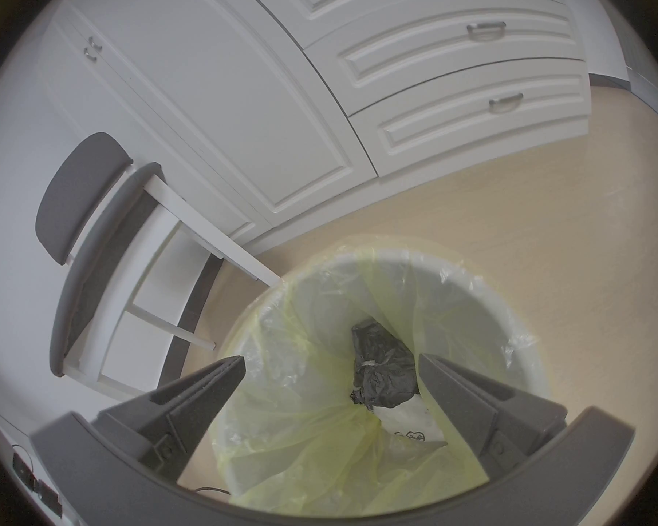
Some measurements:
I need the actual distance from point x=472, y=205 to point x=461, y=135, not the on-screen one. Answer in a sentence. The segment joining point x=472, y=205 and point x=461, y=135 has a length of 0.191 m.
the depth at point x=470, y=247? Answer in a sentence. Seen from the camera, point x=470, y=247 lies at a depth of 0.327 m.
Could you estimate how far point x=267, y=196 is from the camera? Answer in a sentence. The estimated depth of point x=267, y=196 from the camera is 0.573 m.
